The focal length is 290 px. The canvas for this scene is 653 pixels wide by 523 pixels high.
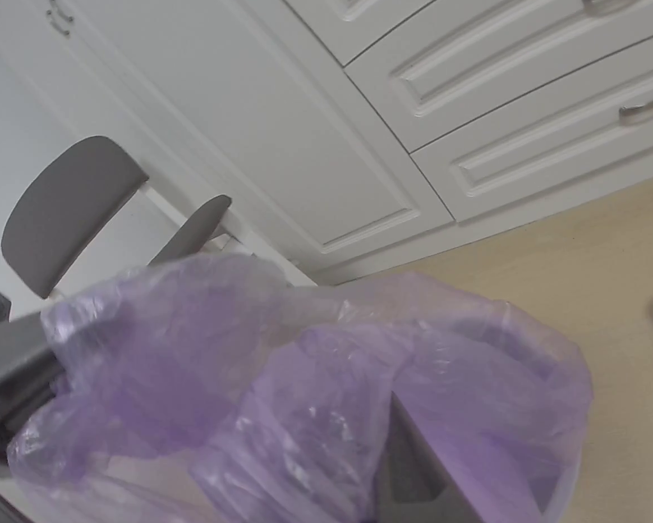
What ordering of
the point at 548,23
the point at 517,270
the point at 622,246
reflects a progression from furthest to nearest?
the point at 517,270 → the point at 622,246 → the point at 548,23

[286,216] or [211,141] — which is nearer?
[211,141]

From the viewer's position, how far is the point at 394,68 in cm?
36.7

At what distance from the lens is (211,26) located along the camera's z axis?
38.6 cm

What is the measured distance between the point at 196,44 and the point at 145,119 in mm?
268

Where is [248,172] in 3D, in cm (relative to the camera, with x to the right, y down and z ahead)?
(-17.7, -19.7, 63.0)

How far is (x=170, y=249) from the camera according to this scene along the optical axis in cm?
37.3

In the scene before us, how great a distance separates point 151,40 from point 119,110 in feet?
0.81

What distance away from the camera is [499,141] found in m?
0.40

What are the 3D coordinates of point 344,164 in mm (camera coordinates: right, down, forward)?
(33, -185, 535)

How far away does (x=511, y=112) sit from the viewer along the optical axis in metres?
0.35

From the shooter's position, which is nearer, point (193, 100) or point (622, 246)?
point (622, 246)

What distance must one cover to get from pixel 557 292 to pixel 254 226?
70.7 cm

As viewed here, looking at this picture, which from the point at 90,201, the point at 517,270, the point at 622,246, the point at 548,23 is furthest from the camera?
the point at 90,201

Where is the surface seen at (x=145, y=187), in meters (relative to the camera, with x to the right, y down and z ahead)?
(-0.453, -0.176, 0.651)

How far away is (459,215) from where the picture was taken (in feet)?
1.76

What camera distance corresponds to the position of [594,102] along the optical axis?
11.19 inches

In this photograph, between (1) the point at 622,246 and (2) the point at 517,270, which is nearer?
(1) the point at 622,246

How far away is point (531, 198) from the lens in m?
0.46

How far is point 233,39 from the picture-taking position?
1.309ft

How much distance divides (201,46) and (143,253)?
2.462 feet

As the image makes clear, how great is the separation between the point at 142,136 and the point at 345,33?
0.57 m

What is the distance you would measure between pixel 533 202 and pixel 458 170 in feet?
0.55
